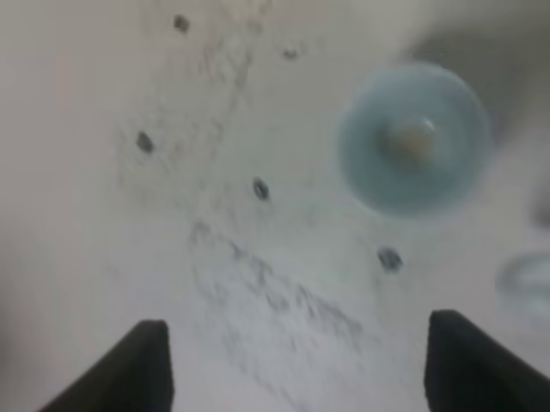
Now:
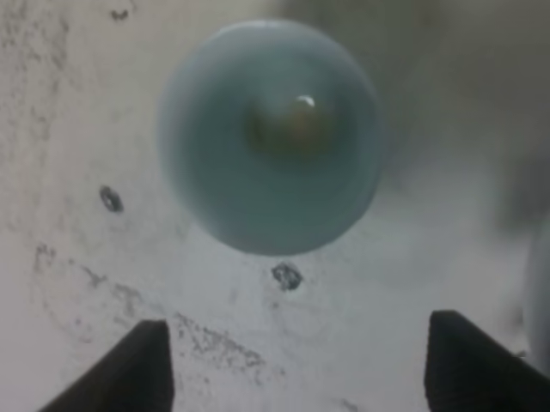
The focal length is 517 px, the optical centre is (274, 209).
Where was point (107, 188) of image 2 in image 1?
[259, 180]
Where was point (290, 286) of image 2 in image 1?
[390, 267]
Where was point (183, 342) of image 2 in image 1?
[299, 309]
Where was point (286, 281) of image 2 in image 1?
[388, 263]
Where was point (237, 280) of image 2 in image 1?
[351, 260]
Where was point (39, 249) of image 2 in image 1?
[197, 226]
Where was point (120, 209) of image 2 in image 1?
[267, 196]
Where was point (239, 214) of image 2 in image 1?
[377, 195]
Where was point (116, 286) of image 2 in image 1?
[253, 258]
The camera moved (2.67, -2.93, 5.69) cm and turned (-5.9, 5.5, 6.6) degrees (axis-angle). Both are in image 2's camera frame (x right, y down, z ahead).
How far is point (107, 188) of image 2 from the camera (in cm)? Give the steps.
Same point in image 1: (259, 180)
Lens distortion: small
Without the rotation = (259, 180) rotated by (5.9, -5.5, -6.6) degrees = (202, 131)
Parallax in x = 202 - 107 = 95 px
Pixels from centre = 202 - 274 = -72 px
Depth = (focal length * move right - pixels from centre * move ahead) / parallax = (517 * 2.67 - (-72) * 5.69) / 95 = (1380.39 - (-409.68)) / 95 = 1790.07 / 95 = 18.8 cm
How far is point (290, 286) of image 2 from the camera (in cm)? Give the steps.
Same point in image 1: (390, 267)
Lens distortion: small
Without the rotation = (390, 267) rotated by (5.9, -5.5, -6.6) degrees = (341, 203)
Parallax in y = 203 - 286 = -83 px
Pixels from centre = 203 - 209 = -6 px
Depth = (focal length * move down - pixels from centre * move ahead) / parallax = (517 * (-2.93) - (-6) * 5.69) / (-83) = (-1514.81 - (-34.14)) / (-83) = -1480.67 / (-83) = 17.8 cm
